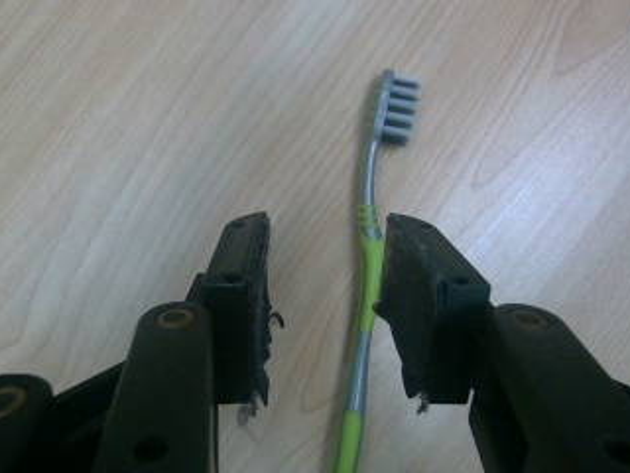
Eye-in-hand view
(1) Estimate how far from the lens the point at [564, 99] is. Roughly is fine.
Solution: The point at [564, 99] appears at a camera distance of 18 centimetres.
(2) Work out how far the point at [550, 95] is from the camera's viewpoint. Roughly is fine.
Solution: In camera coordinates, the point at [550, 95] has a depth of 18 centimetres.
(3) What is the distance between the camera and the point at [317, 328]? Roughly is fine.
Solution: In this image, the depth of the point at [317, 328] is roughly 18 centimetres.
(4) Give me the depth of the point at [388, 52]. Roughly is fine.
Solution: The z-distance from the camera to the point at [388, 52] is 18 centimetres.
(5) How long would a straight line from the point at [514, 146] to the point at [388, 52] be? Roughly is fine.
Solution: A string stretched from the point at [514, 146] to the point at [388, 52] would measure 7 centimetres.
(6) How far do you reckon the point at [317, 328] is from the point at [564, 99]? Roughly is fine.
Solution: The distance of the point at [317, 328] from the point at [564, 99] is about 14 centimetres.
